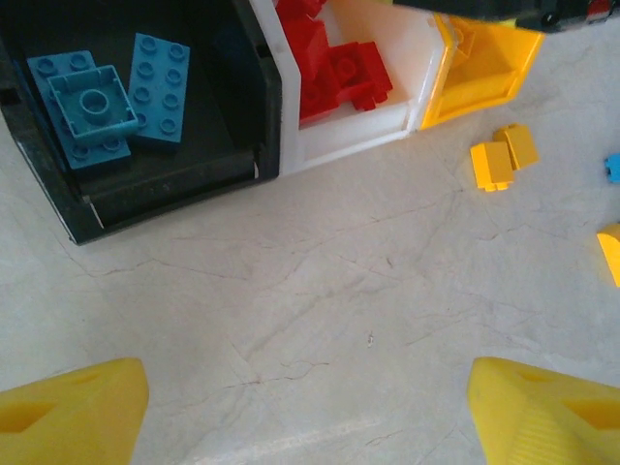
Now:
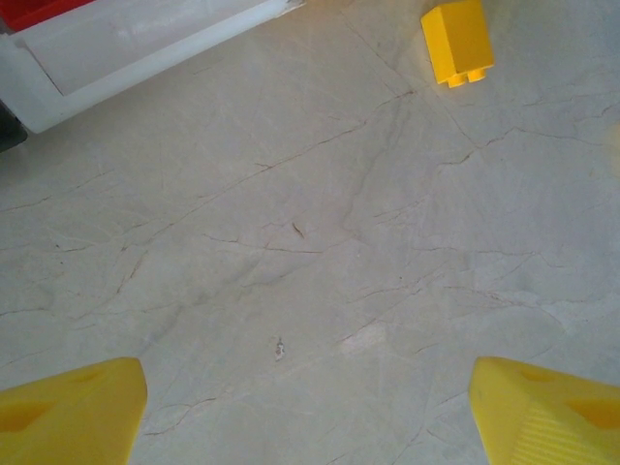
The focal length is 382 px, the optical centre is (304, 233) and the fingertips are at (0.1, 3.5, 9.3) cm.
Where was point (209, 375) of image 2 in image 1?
[327, 346]
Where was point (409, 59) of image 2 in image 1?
[462, 170]
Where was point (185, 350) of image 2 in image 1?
[316, 325]
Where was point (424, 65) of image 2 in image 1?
[471, 175]
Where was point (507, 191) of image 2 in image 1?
[519, 265]
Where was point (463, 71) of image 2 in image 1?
[495, 182]
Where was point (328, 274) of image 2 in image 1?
[405, 296]
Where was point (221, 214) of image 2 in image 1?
[348, 243]
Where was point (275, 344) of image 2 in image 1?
[368, 335]
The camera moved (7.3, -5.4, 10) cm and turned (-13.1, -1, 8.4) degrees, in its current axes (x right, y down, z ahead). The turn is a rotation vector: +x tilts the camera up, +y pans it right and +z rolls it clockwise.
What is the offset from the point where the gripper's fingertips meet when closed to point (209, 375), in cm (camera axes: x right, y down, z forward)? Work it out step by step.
Same point in image 1: (327, 346)
Lens distortion: small
Corrected for the turn = (327, 346) rotated by (13.1, 1, -8.4) degrees = (342, 251)
Disparity in x = 342 - 209 = 133 px
Pixels from centre = 342 - 304 = 38 px
Depth = (focal length * move right - pixels from centre * move ahead) / disparity = (382 * 7.3 - 38 * 10) / 133 = (2788.6 - 380) / 133 = 2408.6 / 133 = 18.1 cm
Right of the camera = (x - centre x) * depth / focal length = (209 - 304) * 18.1 / 382 = -4.5 cm
Down from the camera = (y - centre y) * depth / focal length = (375 - 233) * 18.1 / 382 = 6.7 cm
Offset = (right, down, depth) - fingertips = (-4.5, 6.7, 18.1) - (0.1, 3.5, 9.3) = (-4.6, 3.2, 8.8) cm
Between the fingers? no
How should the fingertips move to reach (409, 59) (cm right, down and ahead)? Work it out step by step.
Same point in image 1: (462, 170)
Lens distortion: small
Corrected for the turn = (462, 170) rotated by (13.1, 1, -8.4) degrees = (464, 49)
Disparity in x = 464 - 409 = 55 px
Pixels from centre = 464 - 304 = 160 px
Depth = (focal length * move right - pixels from centre * move ahead) / disparity = (382 * 7.3 - 160 * 10) / 55 = (2788.6 - 1600) / 55 = 1188.6 / 55 = 21.6 cm
Right of the camera ~ 6.0 cm
Down from the camera ~ -10.0 cm
Offset = (right, down, depth) - fingertips = (6.0, -10.0, 21.6) - (0.1, 3.5, 9.3) = (5.9, -13.5, 12.3) cm
Between the fingers? no
